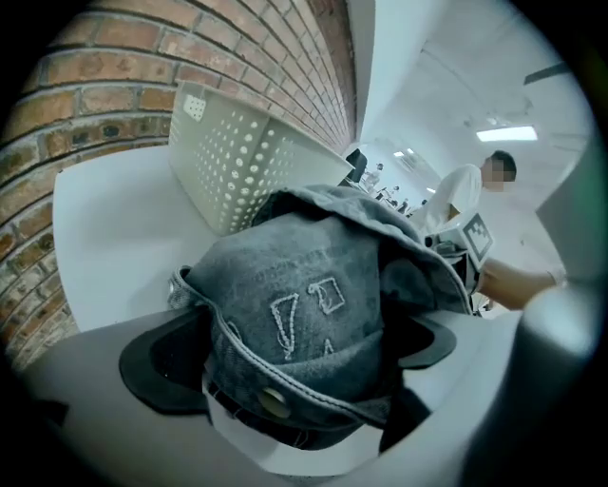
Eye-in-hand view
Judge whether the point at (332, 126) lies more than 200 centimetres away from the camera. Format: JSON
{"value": false}
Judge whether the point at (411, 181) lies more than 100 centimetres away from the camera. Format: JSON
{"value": true}
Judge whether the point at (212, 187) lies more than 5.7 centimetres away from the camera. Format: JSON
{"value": true}
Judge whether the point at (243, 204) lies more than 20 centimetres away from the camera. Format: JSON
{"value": false}
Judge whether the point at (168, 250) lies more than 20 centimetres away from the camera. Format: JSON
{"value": false}
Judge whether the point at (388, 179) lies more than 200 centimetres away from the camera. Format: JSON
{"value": true}
